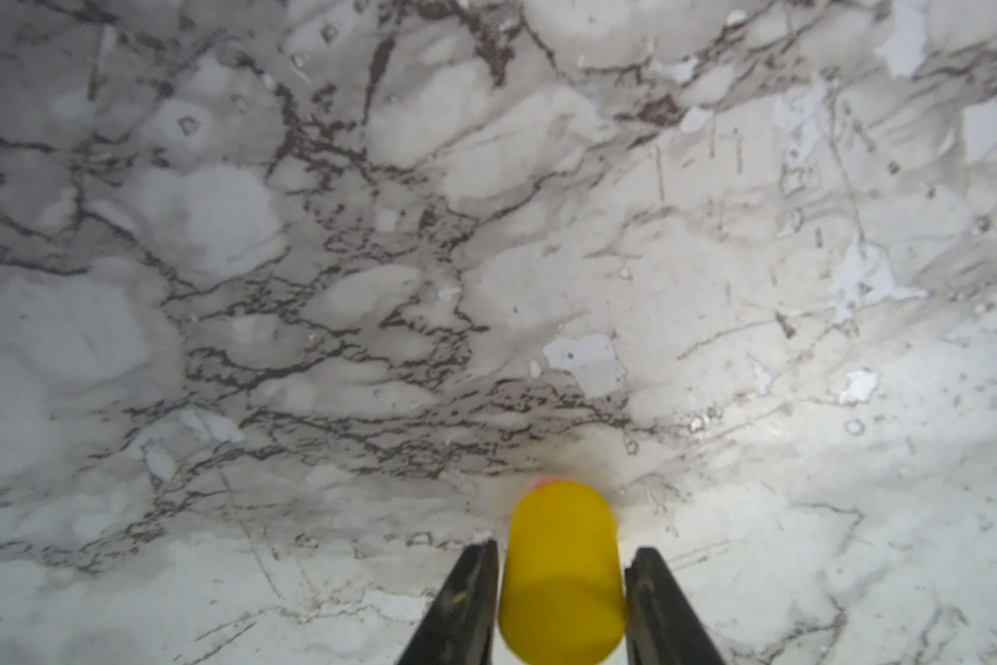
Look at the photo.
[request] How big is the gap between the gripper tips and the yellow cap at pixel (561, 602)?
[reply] Approximately 1.3 centimeters.
